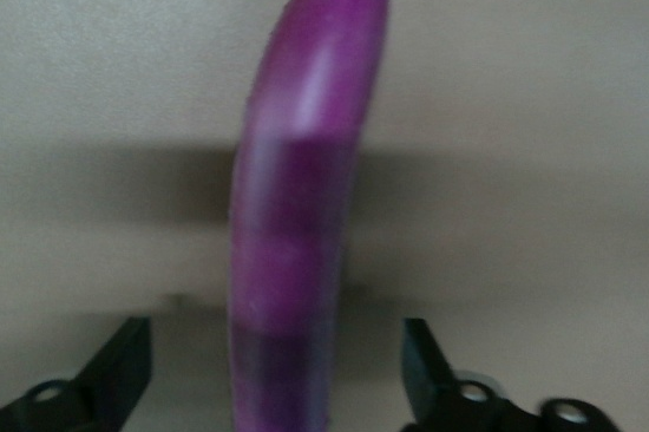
Q1. In which lateral direction, left or right, does the long glossy purple eggplant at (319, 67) sit relative to the gripper? Format: JSON
A1. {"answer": "right"}

Q2. My hand camera: how far up or down to the long glossy purple eggplant from my aim, in inches? Format: JSON Positive means down.
A2. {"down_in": -3.5}

